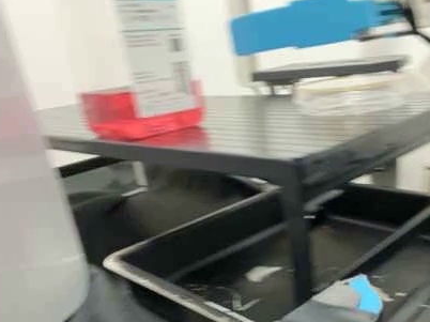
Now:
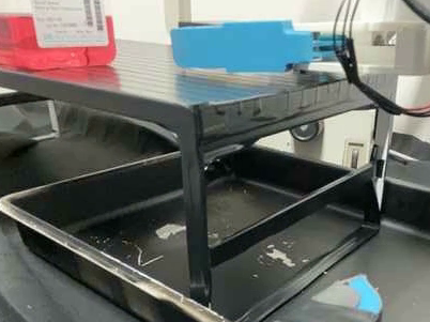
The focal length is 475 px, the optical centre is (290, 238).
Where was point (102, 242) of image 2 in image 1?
[200, 289]
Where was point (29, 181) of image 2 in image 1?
[127, 236]
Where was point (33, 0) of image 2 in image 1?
[132, 76]
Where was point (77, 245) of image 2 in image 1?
[183, 296]
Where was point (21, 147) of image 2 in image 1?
[115, 204]
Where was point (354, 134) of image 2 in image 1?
out of view
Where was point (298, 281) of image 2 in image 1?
[398, 317]
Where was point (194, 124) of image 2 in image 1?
[296, 176]
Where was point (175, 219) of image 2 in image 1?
[263, 261]
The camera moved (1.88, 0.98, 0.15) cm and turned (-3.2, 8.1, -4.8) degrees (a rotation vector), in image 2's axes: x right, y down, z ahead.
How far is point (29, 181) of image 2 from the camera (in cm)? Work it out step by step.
In image 1: (127, 236)
Lens distortion: too large to triangulate
Estimated depth ≈ 54.3 cm
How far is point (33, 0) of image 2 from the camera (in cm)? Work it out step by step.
In image 1: (132, 76)
Lens distortion: too large to triangulate
Estimated depth ≈ 30.0 cm
